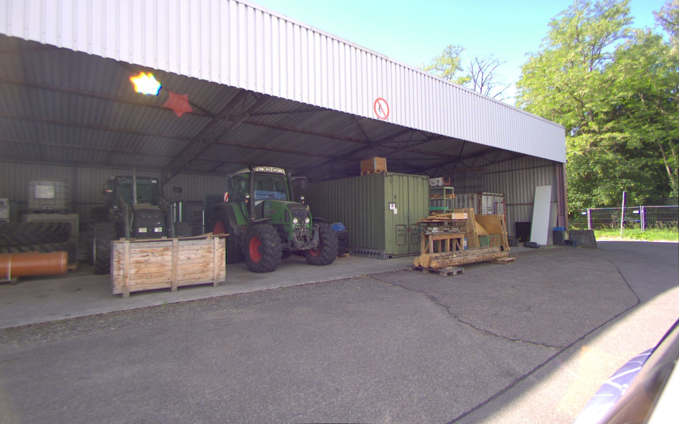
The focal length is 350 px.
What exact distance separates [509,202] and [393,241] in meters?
10.5

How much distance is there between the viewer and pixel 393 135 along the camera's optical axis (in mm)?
15861

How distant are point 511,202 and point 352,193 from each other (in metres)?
10.8

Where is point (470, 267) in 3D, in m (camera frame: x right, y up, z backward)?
(3.70, -1.57, -9.61)

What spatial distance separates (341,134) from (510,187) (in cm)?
1016

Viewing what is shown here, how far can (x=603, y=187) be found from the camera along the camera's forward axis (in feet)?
83.0

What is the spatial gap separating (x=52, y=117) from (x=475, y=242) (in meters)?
15.5

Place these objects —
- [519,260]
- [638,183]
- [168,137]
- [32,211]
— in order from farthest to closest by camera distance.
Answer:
[638,183]
[168,137]
[32,211]
[519,260]

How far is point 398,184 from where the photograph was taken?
12.4m

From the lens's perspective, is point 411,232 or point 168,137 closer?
point 411,232

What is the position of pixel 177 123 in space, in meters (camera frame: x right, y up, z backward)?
(-5.90, 3.06, -13.15)

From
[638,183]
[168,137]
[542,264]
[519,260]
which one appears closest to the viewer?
[542,264]

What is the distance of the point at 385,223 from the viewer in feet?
39.2

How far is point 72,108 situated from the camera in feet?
36.9

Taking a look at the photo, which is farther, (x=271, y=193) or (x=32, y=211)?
(x=32, y=211)

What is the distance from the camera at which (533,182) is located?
18335 mm

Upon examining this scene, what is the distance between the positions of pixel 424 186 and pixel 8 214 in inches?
600

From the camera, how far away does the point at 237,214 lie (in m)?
10.7

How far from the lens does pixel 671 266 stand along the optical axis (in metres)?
10.0

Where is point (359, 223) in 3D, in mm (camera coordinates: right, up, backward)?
(897, -542, -13032)

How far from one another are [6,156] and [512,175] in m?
24.3

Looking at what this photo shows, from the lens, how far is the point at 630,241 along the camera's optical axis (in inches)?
727

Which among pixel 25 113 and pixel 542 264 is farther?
pixel 25 113
